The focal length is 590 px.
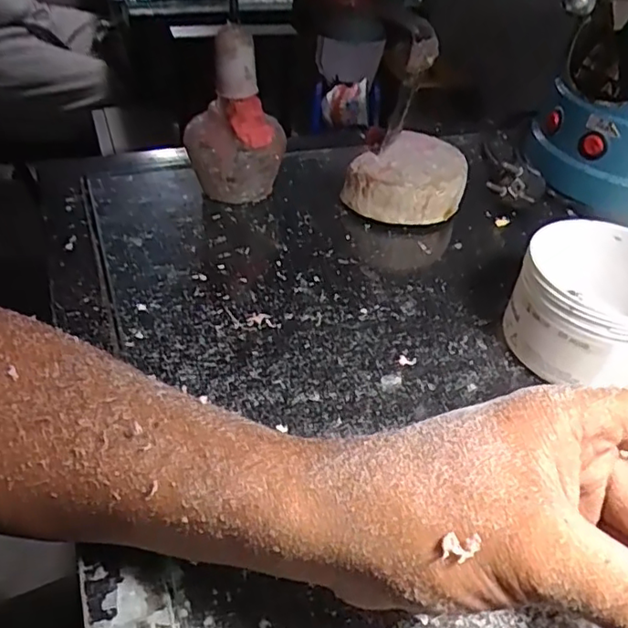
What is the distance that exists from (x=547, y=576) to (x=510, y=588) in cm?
1.1

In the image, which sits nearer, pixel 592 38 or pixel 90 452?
pixel 90 452

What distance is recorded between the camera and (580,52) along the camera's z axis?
45.4 cm

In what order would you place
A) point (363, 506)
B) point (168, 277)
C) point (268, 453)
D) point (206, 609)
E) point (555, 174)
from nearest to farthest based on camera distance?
point (363, 506) < point (268, 453) < point (206, 609) < point (168, 277) < point (555, 174)

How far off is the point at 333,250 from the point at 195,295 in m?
0.10

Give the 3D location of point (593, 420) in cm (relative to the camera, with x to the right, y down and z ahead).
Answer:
(8.8, 3.3, 18.6)

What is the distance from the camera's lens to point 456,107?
959 mm

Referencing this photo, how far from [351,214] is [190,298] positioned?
0.495ft

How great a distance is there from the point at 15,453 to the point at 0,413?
0.02 m

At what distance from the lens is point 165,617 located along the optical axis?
0.762 ft

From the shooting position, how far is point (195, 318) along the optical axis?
1.175 ft

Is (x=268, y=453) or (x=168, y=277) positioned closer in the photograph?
(x=268, y=453)

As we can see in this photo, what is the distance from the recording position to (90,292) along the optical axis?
37.5cm

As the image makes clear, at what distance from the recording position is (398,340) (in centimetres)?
35.8

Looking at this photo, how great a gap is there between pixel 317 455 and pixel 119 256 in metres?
0.26

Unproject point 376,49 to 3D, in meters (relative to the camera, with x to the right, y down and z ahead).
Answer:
(0.090, -0.379, 0.851)

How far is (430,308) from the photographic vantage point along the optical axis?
0.38m

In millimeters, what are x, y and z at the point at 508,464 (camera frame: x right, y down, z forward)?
(57, 44, 175)

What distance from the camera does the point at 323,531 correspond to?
0.592 feet

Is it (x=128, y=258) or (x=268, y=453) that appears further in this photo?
(x=128, y=258)

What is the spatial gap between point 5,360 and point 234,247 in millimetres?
199

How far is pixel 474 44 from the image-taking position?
2.999ft

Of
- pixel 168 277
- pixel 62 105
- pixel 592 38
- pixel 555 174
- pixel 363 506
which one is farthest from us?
pixel 62 105
